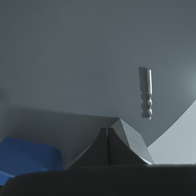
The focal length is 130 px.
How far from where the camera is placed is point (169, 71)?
0.432ft

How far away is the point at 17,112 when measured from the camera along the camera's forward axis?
14.7 cm

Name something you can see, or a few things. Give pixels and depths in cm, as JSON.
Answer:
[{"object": "bin", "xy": [21, 159], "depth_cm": 12.9}]

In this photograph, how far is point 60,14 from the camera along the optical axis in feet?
0.356

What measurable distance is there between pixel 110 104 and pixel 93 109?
19 mm

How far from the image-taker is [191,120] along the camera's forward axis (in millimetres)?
159

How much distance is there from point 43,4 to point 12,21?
43mm

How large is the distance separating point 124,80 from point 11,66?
0.135m

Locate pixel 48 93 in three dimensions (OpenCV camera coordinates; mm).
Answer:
(-57, -6, 138)

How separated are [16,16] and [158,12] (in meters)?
0.162

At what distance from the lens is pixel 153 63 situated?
129 mm

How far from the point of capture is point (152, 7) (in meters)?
0.105

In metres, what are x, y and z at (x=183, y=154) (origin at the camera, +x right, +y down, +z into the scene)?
(0.162, 0.108, 0.186)

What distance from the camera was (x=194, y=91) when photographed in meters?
0.141

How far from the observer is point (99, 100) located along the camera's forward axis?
0.469 feet

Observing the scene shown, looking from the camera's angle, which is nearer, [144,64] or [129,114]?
[144,64]

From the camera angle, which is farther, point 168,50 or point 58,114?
point 58,114
